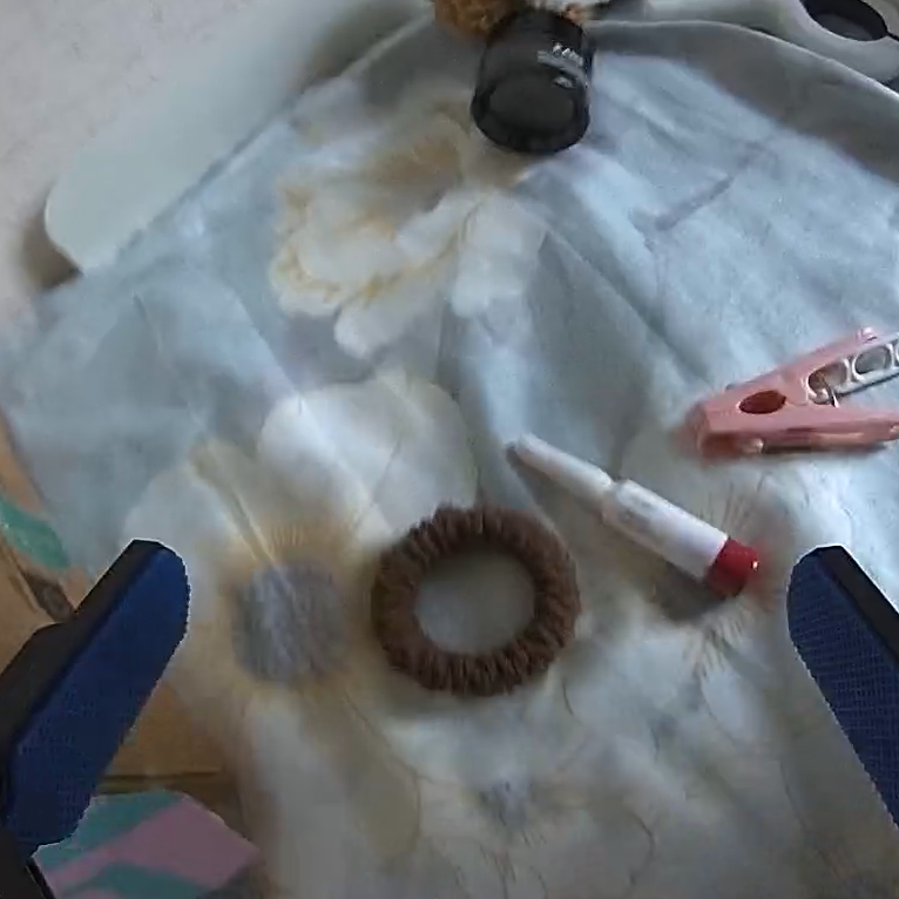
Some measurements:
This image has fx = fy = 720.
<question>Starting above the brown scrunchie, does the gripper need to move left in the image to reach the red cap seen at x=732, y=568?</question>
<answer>No</answer>
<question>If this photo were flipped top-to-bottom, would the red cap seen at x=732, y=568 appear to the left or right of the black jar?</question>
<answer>Right</answer>
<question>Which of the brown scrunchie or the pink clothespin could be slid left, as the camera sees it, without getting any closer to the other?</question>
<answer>The brown scrunchie</answer>
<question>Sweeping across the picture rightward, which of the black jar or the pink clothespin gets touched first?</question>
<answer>The black jar</answer>
